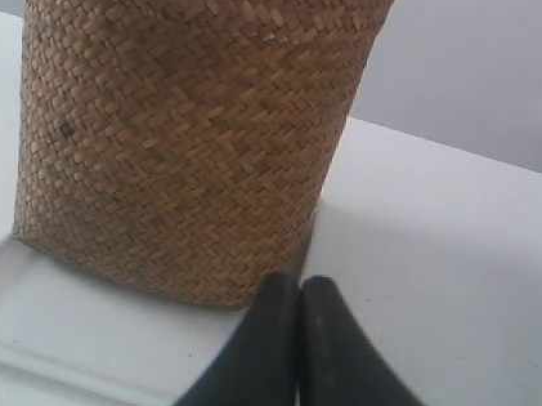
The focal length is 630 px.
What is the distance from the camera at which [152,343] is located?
366 mm

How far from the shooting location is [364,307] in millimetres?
432

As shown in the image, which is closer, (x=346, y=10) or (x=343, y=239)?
(x=346, y=10)

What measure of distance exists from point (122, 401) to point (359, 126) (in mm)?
471

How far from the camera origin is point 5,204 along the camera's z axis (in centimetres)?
45.2

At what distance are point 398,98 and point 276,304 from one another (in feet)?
3.203

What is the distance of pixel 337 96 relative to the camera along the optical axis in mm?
351

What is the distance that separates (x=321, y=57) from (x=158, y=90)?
84 millimetres

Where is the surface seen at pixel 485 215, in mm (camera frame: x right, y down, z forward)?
(199, 12, 584)

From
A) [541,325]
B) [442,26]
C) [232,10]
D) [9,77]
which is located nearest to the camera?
[232,10]

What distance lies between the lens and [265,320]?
98mm

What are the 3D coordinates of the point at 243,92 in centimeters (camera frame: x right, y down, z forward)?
(-1.4, -5.5, 31.5)

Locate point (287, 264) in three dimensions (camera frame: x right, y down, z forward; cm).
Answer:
(1.1, 3.9, 40.7)

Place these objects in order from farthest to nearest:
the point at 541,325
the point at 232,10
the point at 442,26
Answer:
1. the point at 442,26
2. the point at 541,325
3. the point at 232,10

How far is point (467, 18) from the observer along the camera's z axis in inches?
37.53

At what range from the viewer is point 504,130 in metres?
1.018

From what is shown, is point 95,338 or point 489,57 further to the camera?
point 489,57

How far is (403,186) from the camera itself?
607mm

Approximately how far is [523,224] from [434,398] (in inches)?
10.52

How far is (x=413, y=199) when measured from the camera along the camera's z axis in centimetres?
58.6

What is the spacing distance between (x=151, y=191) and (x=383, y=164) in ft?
1.142

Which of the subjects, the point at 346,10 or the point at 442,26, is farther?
the point at 442,26

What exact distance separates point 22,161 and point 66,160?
0.149ft
